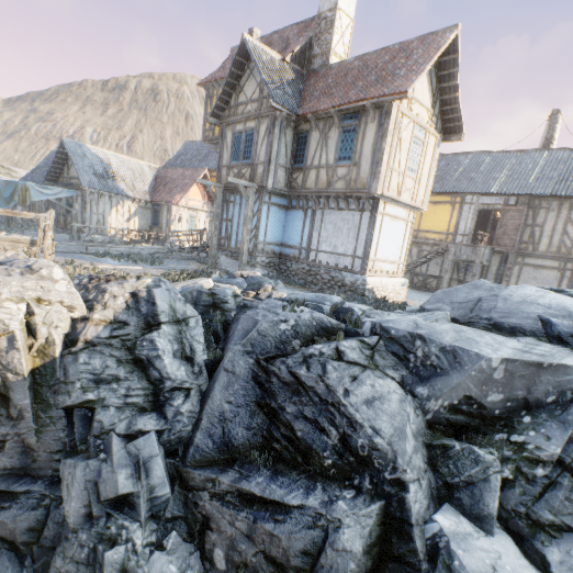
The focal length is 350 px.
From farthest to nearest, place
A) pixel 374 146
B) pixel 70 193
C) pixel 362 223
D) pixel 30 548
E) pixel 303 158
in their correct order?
pixel 70 193 → pixel 303 158 → pixel 362 223 → pixel 374 146 → pixel 30 548

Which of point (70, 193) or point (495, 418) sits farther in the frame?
point (70, 193)

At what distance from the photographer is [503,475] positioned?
26.7 ft

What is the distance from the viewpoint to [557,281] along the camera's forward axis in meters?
17.9

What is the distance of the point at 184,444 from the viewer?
322 inches

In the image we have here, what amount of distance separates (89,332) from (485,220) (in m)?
25.7

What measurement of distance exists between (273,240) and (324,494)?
11797 millimetres

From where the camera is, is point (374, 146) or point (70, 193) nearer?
point (374, 146)

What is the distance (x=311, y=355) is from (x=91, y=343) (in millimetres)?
5059

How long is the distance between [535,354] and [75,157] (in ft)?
89.6

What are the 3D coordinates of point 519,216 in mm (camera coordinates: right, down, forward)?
(12046, -3534, 18637)

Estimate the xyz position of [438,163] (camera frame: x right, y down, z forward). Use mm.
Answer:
(9886, -7956, 23673)

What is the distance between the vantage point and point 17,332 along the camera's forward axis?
727 cm

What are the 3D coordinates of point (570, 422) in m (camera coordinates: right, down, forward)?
(6.76, 3.25, 8.25)

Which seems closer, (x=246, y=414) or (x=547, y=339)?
(x=246, y=414)

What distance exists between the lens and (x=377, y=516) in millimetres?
6874

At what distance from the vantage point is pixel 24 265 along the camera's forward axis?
8.26 meters

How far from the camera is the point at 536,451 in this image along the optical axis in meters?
8.06

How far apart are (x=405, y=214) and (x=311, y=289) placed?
5.01 m

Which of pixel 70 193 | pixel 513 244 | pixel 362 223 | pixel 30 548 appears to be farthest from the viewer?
pixel 70 193

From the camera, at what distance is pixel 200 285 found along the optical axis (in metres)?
10.4

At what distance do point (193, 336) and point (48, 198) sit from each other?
1929cm

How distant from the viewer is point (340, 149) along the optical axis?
14.0 meters
